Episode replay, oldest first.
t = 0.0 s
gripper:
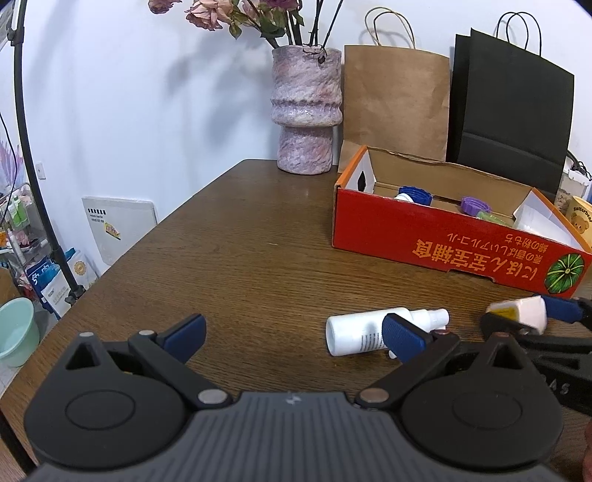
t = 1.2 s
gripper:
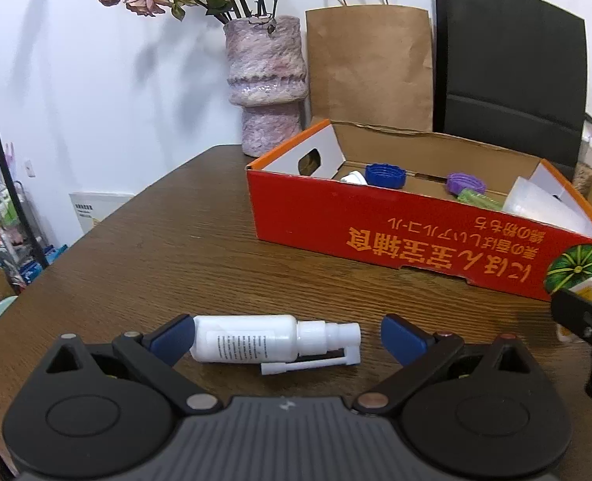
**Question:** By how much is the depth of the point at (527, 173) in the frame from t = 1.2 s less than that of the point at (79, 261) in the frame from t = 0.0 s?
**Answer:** 70.9 centimetres.

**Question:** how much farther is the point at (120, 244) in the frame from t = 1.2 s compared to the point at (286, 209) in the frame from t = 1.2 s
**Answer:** Approximately 4.4 centimetres.

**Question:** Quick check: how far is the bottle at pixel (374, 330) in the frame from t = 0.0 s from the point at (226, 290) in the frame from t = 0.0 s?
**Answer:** Approximately 13.7 centimetres.

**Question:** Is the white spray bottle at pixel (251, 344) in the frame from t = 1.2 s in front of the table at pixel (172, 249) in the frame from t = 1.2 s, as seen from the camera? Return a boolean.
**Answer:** True

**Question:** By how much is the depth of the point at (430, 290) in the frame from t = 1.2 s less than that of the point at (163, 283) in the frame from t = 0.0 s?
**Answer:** 4.1 centimetres.

